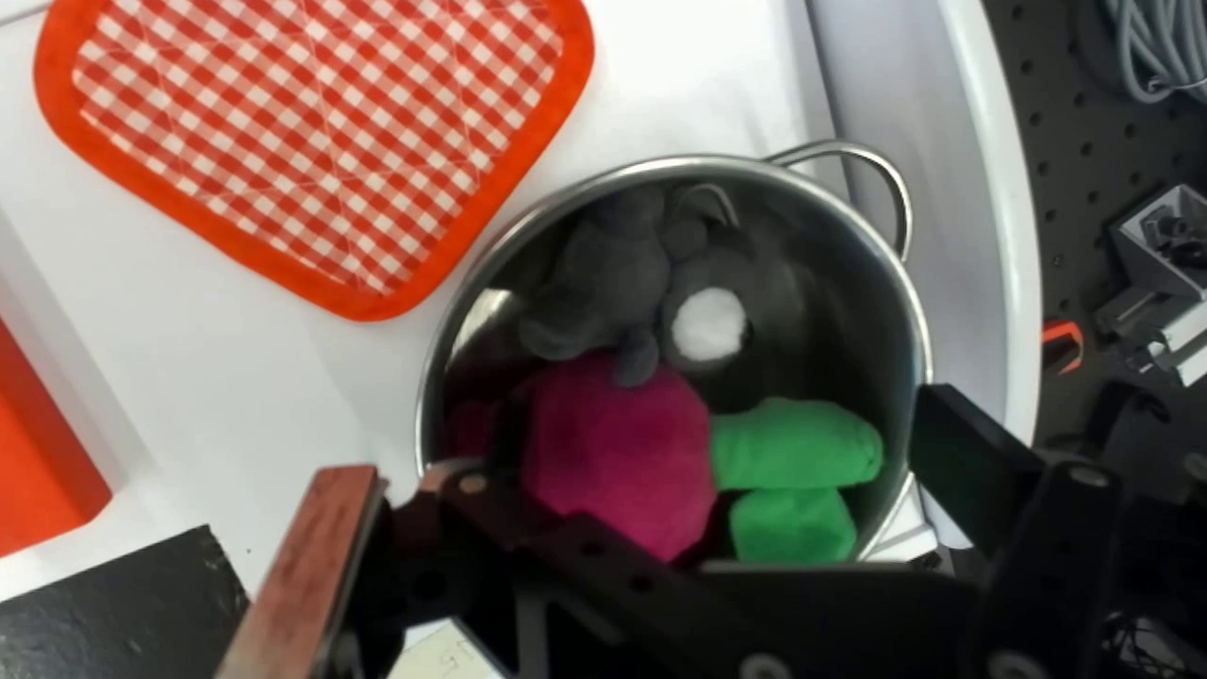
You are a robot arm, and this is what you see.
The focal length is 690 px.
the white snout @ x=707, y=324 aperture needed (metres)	0.020
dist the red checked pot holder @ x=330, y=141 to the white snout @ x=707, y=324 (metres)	0.110
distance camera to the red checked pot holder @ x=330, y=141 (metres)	0.182
